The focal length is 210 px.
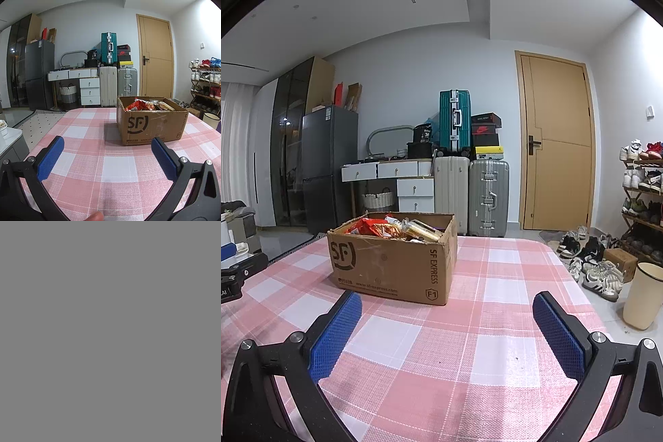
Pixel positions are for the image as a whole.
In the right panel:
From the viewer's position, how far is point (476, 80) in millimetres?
1982

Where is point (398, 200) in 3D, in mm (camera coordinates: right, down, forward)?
(-452, -212, 2137)

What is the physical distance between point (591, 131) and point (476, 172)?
1670mm

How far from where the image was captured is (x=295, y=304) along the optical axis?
0.26 meters

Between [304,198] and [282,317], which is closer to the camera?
[282,317]

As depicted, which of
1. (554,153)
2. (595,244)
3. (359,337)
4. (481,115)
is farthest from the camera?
(554,153)

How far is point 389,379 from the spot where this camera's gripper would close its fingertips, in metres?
0.13

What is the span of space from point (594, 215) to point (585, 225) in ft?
0.57

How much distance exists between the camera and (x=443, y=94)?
1691 mm

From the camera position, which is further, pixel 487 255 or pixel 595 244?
pixel 595 244

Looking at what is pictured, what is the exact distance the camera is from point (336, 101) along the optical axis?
2023 millimetres

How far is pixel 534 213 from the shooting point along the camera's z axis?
2246 mm

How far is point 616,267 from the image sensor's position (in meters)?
1.00

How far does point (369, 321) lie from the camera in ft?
0.81

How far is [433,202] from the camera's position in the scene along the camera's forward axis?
1879 mm

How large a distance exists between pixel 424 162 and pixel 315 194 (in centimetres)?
128.4

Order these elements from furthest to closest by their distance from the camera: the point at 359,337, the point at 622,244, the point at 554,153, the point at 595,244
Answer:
1. the point at 554,153
2. the point at 595,244
3. the point at 622,244
4. the point at 359,337

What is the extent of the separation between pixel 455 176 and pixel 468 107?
68.1 centimetres

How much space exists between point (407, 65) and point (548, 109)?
1763 millimetres

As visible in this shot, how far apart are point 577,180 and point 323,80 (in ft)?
11.44

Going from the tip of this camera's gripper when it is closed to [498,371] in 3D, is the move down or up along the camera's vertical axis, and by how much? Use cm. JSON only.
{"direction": "down", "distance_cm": 10.7}

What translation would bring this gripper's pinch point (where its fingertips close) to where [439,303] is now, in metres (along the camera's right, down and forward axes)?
(-0.009, 0.072, 0.159)

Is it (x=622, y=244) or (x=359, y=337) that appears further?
(x=622, y=244)

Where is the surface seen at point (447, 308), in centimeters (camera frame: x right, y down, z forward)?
(0.8, 12.5, 28.0)

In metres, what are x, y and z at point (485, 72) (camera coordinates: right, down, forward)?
(0.488, -1.743, 1.942)

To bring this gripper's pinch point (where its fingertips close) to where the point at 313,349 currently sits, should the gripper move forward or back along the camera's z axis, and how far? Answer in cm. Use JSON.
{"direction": "back", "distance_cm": 7.2}

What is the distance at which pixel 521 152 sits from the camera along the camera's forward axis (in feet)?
6.93
